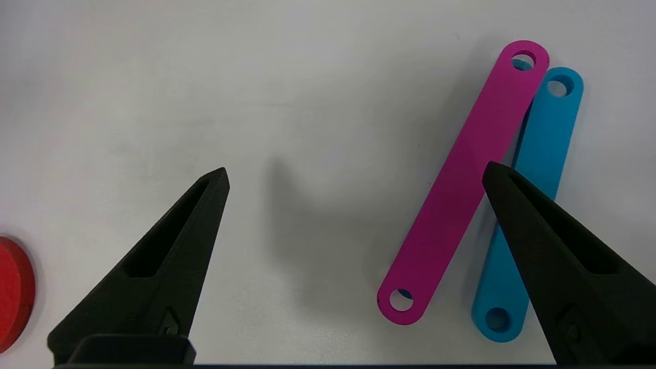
Which is closer: the spare blue bar seen at (x=537, y=168), the point at (x=55, y=154)? -> spare blue bar seen at (x=537, y=168)
What is the distance between the camera and the spare pink bar seen at (x=462, y=184) in mm? Roughly is fine. Number only. -> 137
Could you work out the distance between the spare blue bar seen at (x=537, y=168) and the spare pink bar seen at (x=462, y=184) in mm? Roughly is fine. Number only. -> 32
